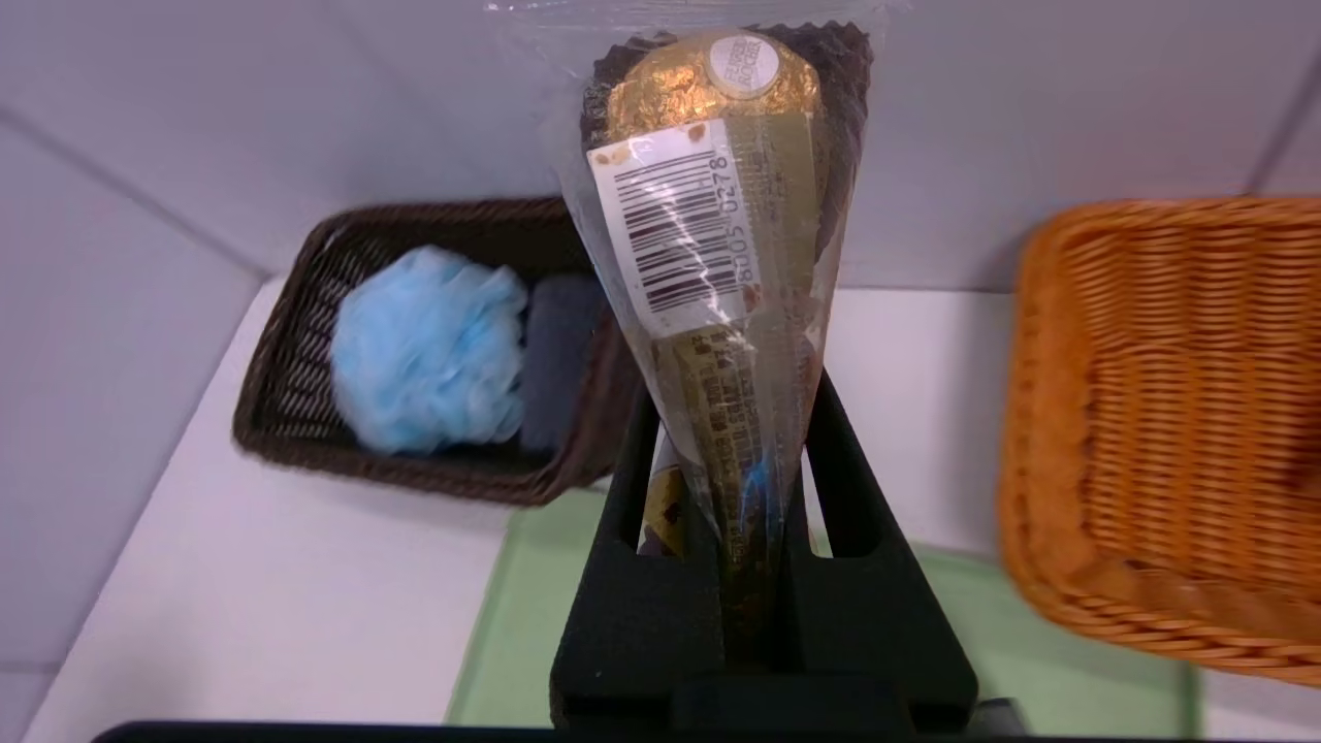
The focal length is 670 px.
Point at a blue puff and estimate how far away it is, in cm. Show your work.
Position in the image: (428, 328)
Endpoints: (331, 347), (521, 352)
Span in the image = √((521 - 331)² + (352 - 347)²) = 190 px
Real span ≈ 12.1 cm
Depth = focal length × real span / span in the image = 670 × 12.1 / 190 = 42.7 cm
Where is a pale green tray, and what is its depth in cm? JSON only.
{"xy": [1089, 687], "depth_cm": 30.9}
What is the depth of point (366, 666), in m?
0.464
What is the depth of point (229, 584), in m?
0.549
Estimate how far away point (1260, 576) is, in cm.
29.7
